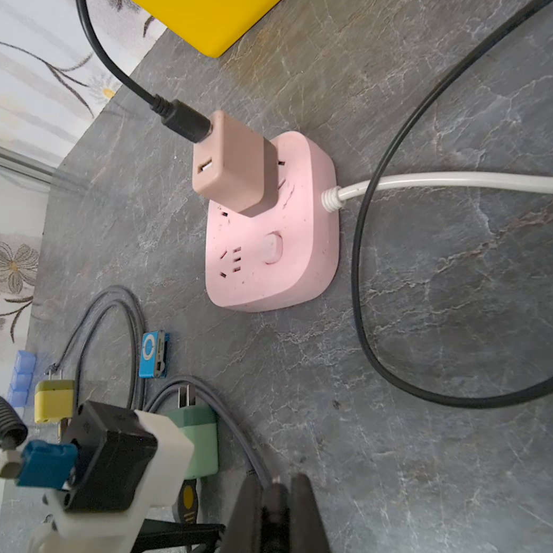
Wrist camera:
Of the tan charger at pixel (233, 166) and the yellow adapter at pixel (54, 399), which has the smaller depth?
the tan charger
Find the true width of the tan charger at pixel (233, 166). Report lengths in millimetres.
51 mm
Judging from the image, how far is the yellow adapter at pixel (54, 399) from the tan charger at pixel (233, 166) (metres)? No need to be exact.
0.41 m
